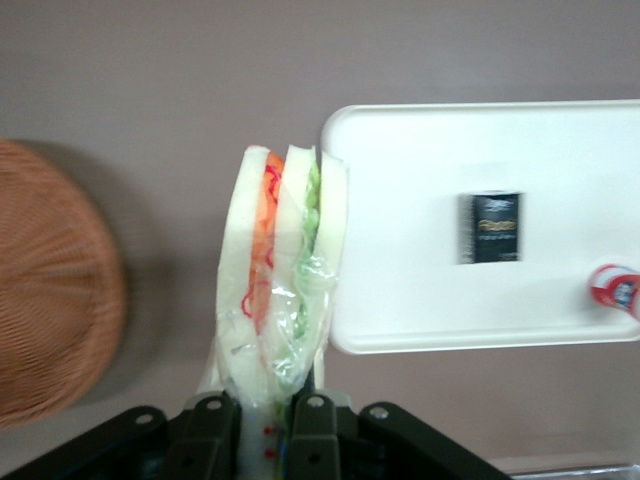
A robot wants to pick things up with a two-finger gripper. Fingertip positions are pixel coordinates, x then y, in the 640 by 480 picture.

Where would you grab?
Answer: [[451, 225], [523, 214]]

